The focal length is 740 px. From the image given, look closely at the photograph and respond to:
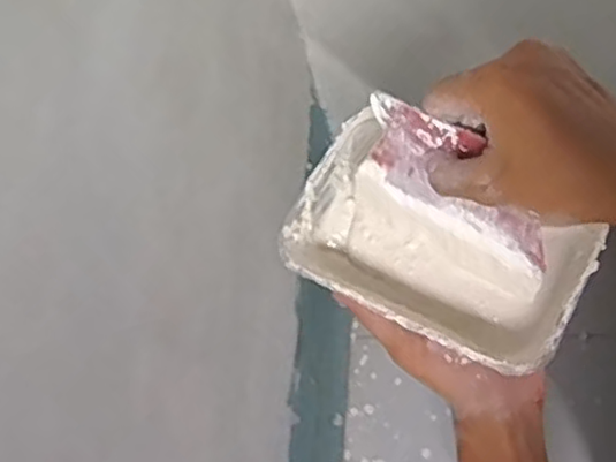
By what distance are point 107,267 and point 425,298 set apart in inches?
8.54

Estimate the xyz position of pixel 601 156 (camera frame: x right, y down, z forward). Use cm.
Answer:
(13.0, -3.3, 31.3)

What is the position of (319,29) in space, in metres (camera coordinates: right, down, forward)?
(0.020, -0.282, 1.043)

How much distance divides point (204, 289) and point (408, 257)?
0.983 ft

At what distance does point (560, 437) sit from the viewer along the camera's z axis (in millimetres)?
1315

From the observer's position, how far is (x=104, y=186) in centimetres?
51.7

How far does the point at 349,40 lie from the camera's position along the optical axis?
106.2 centimetres

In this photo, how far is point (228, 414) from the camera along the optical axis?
785mm

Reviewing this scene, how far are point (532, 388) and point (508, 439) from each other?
36 mm

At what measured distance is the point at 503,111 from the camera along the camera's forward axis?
1.072 ft

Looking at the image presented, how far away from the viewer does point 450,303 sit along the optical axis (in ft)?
1.47

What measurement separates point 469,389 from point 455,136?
15.2 cm

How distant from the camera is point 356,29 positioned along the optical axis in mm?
1040

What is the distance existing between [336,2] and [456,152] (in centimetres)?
67.0

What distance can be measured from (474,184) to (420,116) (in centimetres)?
5.2

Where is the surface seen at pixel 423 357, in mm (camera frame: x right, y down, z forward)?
(68, 74, 429)

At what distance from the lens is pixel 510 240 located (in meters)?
0.40

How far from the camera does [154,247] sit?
60.4cm

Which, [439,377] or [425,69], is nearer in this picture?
[439,377]
